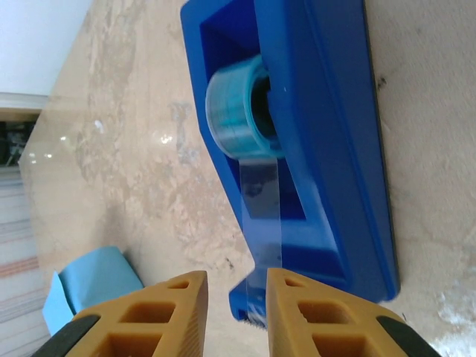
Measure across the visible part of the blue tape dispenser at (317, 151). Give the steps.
Real span ≈ 7.7 cm
Edge pixels: (215, 165), (381, 143)
Span in the image = √((381 - 215)² + (165 - 143)²) = 167 px
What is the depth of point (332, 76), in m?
0.11
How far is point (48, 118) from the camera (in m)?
0.54
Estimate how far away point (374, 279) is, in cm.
12.6
